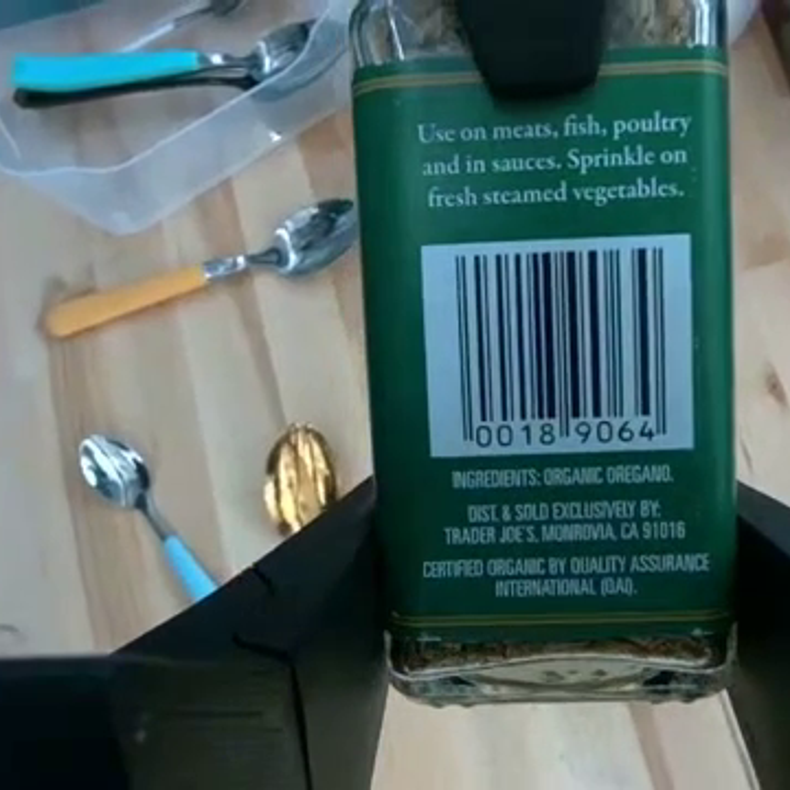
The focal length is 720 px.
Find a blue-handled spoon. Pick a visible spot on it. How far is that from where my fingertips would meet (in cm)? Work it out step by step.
Where the fingertips would meet: pixel (559, 512), depth ≈ 10.9 cm
Blue-handled spoon: pixel (110, 461), depth ≈ 37.1 cm
Ahead = object depth - fingertip depth = 37.1 - 10.9 = 26.2 cm
Right of the fingertips ≈ -20.8 cm
Down from the fingertips ≈ 1.9 cm
Distance = √(ahead² + right² + down²) = √(26.2² + (-20.8)² + 1.9²) = 33.5 cm
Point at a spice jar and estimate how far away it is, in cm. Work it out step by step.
Position in the image: (540, 106)
Edge pixels: (369, 354), (731, 344)
Apparent size = √((731 - 369)² + (354 - 344)²) = 362 px
Real size ≈ 4.0 cm
Distance = focal length · real size / apparent size = 720 · 4.0 / 362 = 8.0 cm
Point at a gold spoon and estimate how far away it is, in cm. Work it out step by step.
Position in the image: (301, 479)
Edge pixels: (266, 486), (334, 470)
Apparent size = √((334 - 266)² + (486 - 470)²) = 70 px
Real size ≈ 3.6 cm
Distance = focal length · real size / apparent size = 720 · 3.6 / 70 = 37.0 cm
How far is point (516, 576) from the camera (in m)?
0.081
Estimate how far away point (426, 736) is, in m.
0.348
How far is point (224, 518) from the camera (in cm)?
37.7
